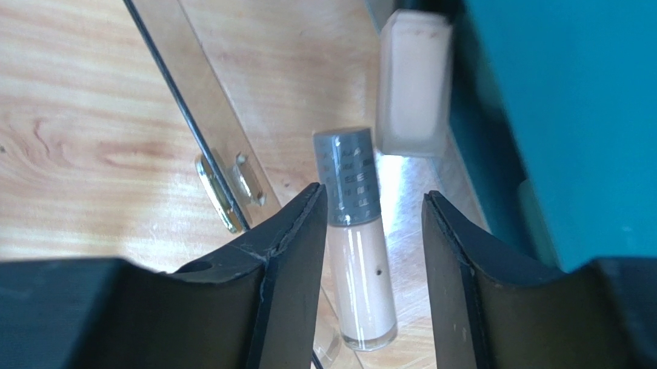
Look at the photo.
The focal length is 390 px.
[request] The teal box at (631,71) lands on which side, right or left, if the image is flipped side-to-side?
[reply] left
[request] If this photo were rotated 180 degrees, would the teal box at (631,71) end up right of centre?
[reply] no
